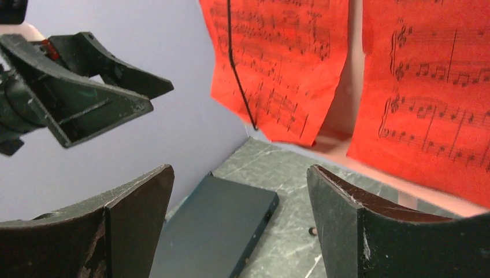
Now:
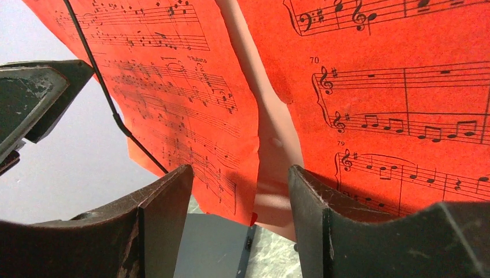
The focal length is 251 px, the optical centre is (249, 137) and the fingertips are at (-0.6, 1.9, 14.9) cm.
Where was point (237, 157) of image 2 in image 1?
[317, 91]
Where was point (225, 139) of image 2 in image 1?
[309, 81]
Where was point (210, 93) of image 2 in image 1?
[311, 43]
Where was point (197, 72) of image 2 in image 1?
[308, 25]
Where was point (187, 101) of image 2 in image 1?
[286, 49]
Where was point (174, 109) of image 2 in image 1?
[270, 57]
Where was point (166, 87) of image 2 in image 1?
[273, 37]
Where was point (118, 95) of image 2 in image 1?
[220, 43]
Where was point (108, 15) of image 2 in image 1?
out of view
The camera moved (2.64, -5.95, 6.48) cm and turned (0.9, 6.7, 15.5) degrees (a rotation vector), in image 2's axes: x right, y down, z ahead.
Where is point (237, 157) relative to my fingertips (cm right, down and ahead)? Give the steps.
Match in image 1: (317, 91)
Lens distortion: small
With the camera's turn undone = (317, 91) rotated by (-0.9, -6.7, -15.5) degrees = (273, 84)
Shift in y = 84 - 157 = -73 px
Pixels from centre = 84 - 137 = -53 px
Depth = (focal length · move down - pixels from centre · move ahead) / shift = (251 · (-5.95) - (-53) · 6.48) / (-73) = (-1493.45 - (-343.44)) / (-73) = -1150.01 / (-73) = 15.8 cm
Right of the camera = (x - centre x) · depth / focal length = (237 - 249) · 15.8 / 251 = -0.8 cm
Down from the camera = (y - centre y) · depth / focal length = (157 - 137) · 15.8 / 251 = 1.3 cm
Offset = (right, down, depth) - fingertips = (-0.8, 1.3, 15.8) - (-0.6, 1.9, 14.9) = (-0.2, -0.6, 0.9) cm
Between the fingers? maybe
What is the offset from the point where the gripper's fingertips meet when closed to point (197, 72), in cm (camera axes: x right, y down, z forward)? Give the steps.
Match in image 1: (308, 25)
Lens distortion: small
With the camera's turn undone = (308, 25) rotated by (-0.9, -6.7, -15.5) degrees = (247, 24)
Shift in x = 247 - 197 = 50 px
Pixels from centre = 247 - 249 = -2 px
Depth = (focal length · move right - pixels from centre · move ahead) / shift = (251 · 2.64 - (-2) · 6.48) / 50 = (662.64 - (-12.96)) / 50 = 675.6 / 50 = 13.5 cm
Right of the camera = (x - centre x) · depth / focal length = (197 - 249) · 13.5 / 251 = -2.8 cm
Down from the camera = (y - centre y) · depth / focal length = (72 - 137) · 13.5 / 251 = -3.5 cm
Offset = (right, down, depth) - fingertips = (-2.8, -3.5, 13.5) - (-0.6, 1.9, 14.9) = (-2.2, -5.4, -1.4) cm
Between the fingers? no
